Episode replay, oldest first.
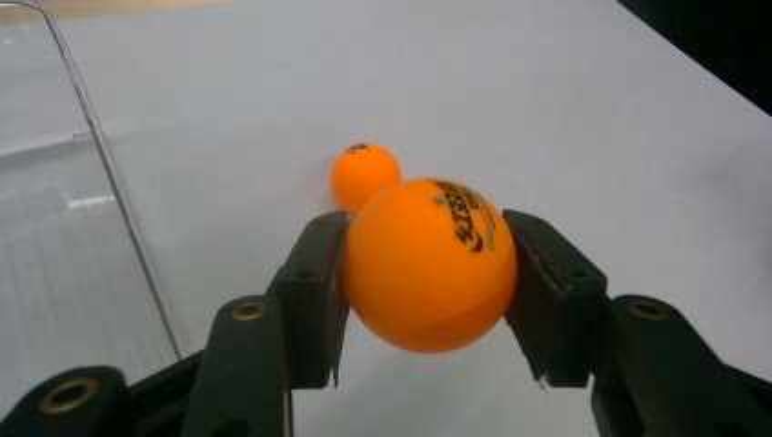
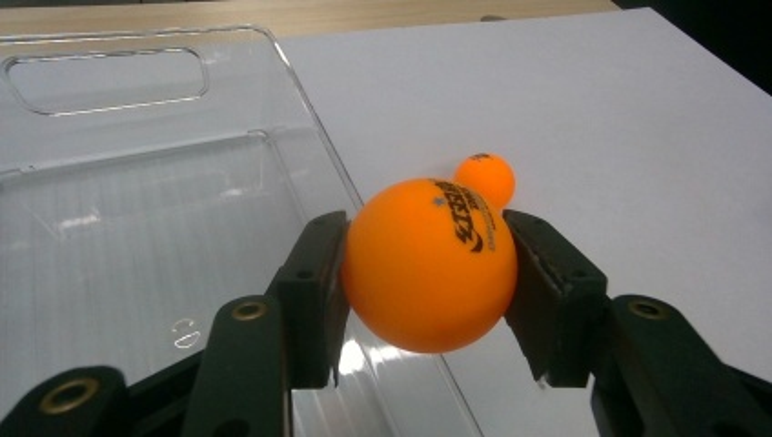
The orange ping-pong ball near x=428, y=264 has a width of 3.3 cm.
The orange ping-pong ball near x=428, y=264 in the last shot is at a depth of 6.7 cm.
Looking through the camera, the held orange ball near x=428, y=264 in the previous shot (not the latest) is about 6.6 cm away.
